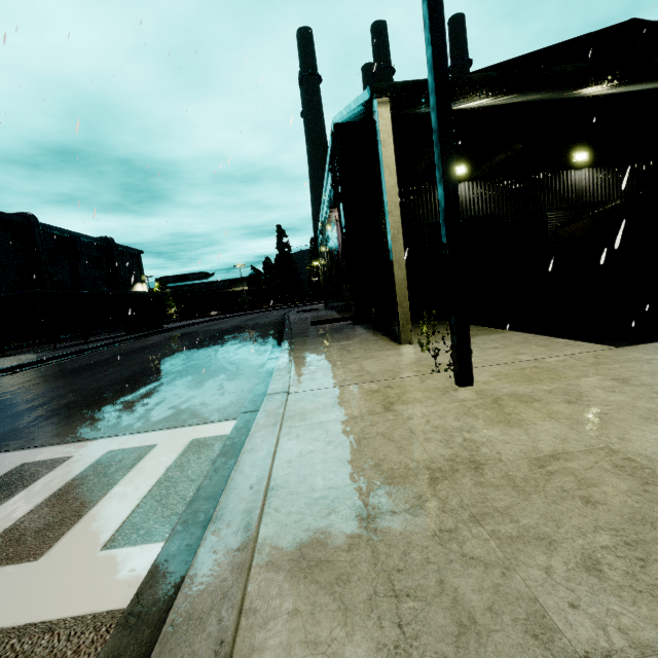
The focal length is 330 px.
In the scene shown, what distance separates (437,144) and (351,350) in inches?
184

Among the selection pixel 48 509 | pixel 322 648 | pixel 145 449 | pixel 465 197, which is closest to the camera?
pixel 322 648

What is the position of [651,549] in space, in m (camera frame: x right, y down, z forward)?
(1.49, 1.02, 1.52)

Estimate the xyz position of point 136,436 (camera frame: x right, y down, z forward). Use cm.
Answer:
(-267, 149, 456)

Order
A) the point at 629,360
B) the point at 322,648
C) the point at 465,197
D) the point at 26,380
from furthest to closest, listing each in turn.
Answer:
the point at 465,197
the point at 26,380
the point at 629,360
the point at 322,648

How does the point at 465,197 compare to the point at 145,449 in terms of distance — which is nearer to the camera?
the point at 145,449

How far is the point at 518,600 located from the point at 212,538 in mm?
1578

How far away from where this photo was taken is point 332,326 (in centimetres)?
1368

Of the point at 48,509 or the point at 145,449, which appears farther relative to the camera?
the point at 145,449

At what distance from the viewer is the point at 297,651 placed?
1.28 m

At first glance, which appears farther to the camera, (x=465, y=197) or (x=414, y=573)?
(x=465, y=197)

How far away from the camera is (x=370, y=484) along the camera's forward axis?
7.55 ft

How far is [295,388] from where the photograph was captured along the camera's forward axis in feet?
16.3

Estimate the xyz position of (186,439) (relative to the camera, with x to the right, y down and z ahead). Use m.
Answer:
(-1.83, 1.42, 4.23)

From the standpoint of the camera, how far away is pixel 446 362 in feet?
17.7

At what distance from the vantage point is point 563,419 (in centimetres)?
290

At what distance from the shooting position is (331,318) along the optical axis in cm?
1522

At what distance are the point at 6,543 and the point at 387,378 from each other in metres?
4.19

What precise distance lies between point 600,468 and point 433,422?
50.8 inches

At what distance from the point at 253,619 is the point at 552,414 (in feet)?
9.56

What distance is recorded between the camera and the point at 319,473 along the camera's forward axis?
2.53 m

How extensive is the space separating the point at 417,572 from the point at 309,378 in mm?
3958

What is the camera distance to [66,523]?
108 inches
